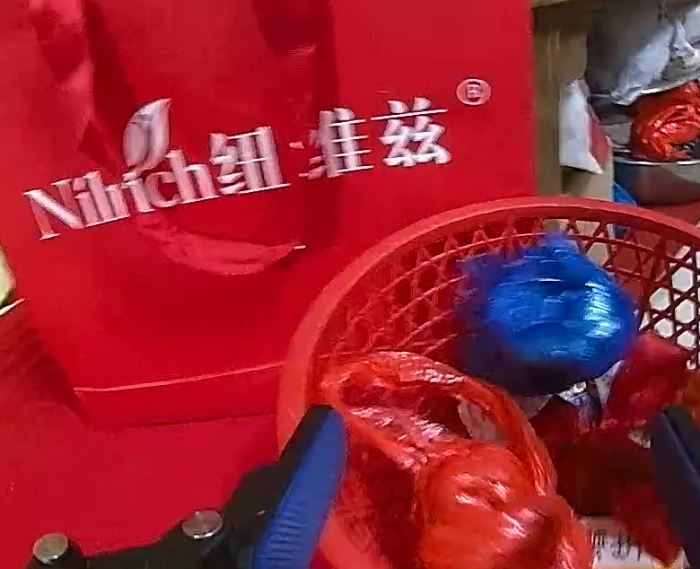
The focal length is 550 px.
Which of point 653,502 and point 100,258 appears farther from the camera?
point 100,258

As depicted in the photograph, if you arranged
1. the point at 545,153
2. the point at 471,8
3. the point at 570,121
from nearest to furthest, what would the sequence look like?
the point at 471,8
the point at 545,153
the point at 570,121

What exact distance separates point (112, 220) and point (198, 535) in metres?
0.268

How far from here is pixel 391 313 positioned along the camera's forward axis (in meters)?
0.274

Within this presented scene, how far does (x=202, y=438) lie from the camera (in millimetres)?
381

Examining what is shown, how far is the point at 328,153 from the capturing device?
28.1cm

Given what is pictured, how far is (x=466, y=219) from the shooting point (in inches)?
10.88

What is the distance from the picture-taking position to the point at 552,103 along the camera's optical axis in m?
0.536

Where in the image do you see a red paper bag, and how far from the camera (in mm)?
[245,87], 260 mm

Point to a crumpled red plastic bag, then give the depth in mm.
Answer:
(485, 508), 155 mm

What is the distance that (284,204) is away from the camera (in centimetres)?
29.8

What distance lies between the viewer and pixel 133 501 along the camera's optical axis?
347 mm

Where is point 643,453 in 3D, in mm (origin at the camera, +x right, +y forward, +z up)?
(111, 186, -68)

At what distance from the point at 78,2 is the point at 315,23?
0.125m

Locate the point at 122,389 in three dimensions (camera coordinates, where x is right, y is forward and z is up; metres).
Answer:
(-0.172, 0.380, -0.076)

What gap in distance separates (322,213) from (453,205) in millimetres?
72

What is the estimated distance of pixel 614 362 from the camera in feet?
0.723

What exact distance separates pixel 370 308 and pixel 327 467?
15.2cm

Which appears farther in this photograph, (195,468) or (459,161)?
(195,468)

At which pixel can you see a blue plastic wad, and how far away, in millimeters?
(541, 320), 233 millimeters
